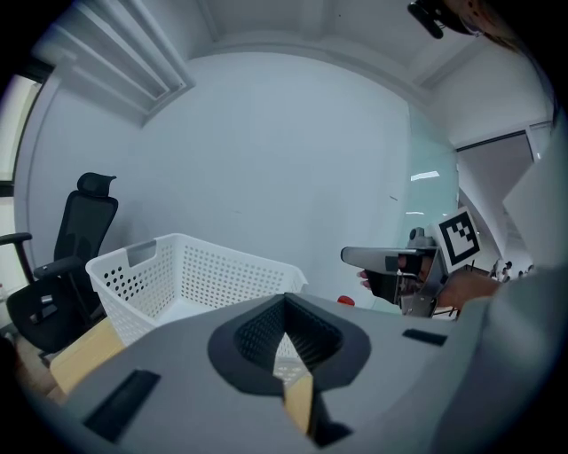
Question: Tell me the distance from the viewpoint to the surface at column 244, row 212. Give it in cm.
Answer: 82.6 centimeters

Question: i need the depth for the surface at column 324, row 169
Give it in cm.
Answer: 80.9 centimeters

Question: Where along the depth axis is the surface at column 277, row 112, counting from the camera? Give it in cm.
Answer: 75.7 centimeters

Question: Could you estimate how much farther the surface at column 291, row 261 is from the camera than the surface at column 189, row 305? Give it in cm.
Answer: 54.5 centimeters

